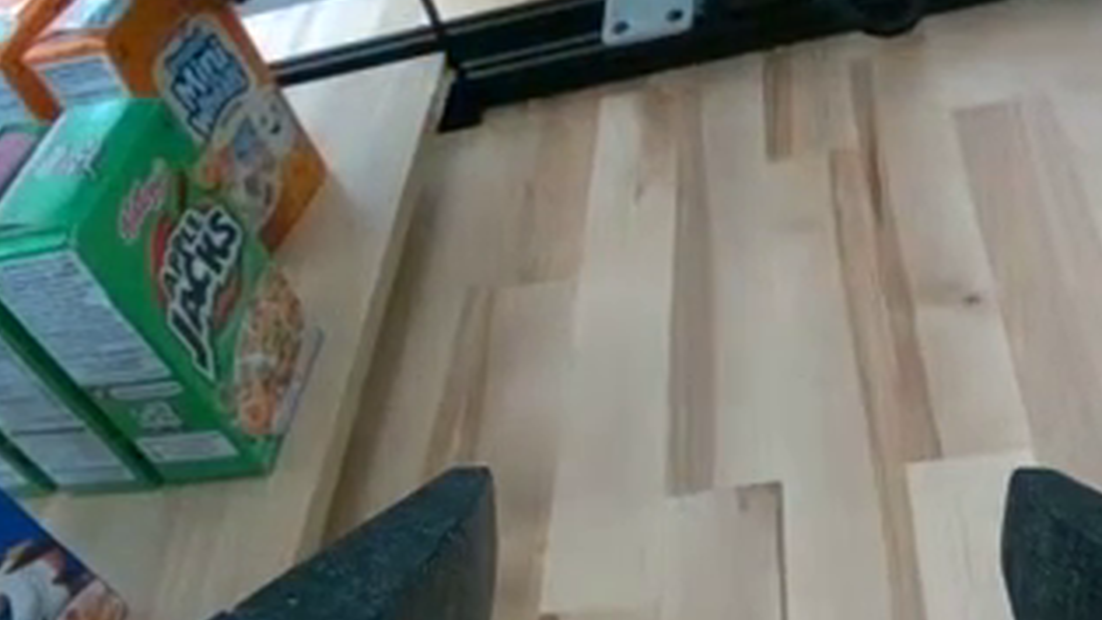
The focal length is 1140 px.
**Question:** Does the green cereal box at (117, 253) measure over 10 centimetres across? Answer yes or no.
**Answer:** No.

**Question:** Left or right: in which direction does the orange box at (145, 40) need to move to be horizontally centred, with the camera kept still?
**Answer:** right

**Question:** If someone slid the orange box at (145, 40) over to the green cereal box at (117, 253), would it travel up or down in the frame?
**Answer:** down

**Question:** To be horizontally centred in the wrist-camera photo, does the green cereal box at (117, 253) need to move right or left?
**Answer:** right

